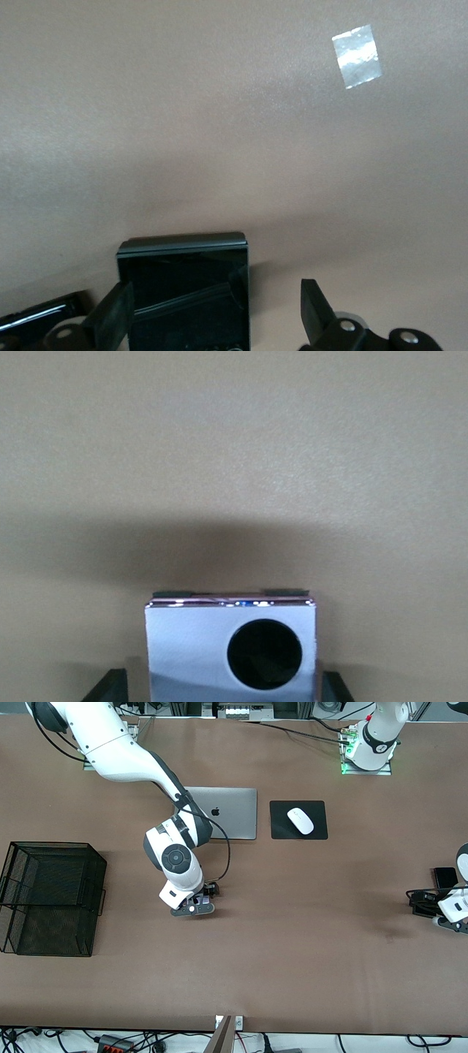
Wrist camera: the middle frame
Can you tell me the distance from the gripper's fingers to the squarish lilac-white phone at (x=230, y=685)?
Approx. 2.2 centimeters
